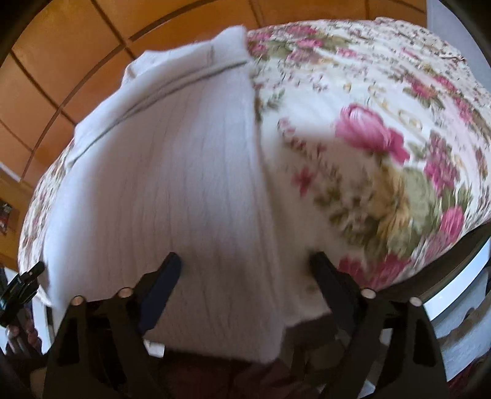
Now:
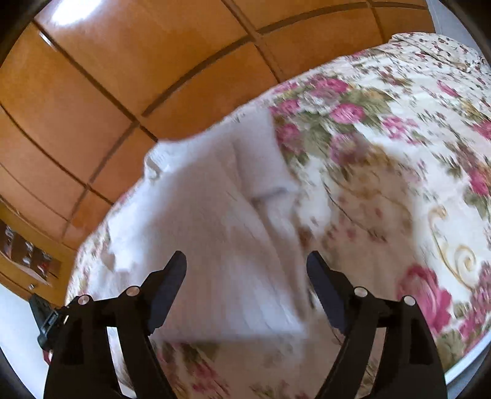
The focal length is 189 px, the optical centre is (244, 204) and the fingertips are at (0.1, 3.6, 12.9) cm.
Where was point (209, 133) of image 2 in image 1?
[190, 46]
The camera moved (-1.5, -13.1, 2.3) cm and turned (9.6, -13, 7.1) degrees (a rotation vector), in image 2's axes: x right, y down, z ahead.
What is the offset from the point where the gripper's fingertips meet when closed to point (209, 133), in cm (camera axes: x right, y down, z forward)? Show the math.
In image 1: (190, 46)
Lens distortion: too large to triangulate
Estimated depth ~ 32.9 cm
Right of the camera ~ -6.6 cm
Down from the camera ~ -13.1 cm
From the fingertips = (right, down, depth) - fingertips = (-6.6, -13.1, 32.9) - (0.1, 3.6, 12.9) = (-6.7, -16.7, 20.0) cm
Would closing now pinch that exact spot? no
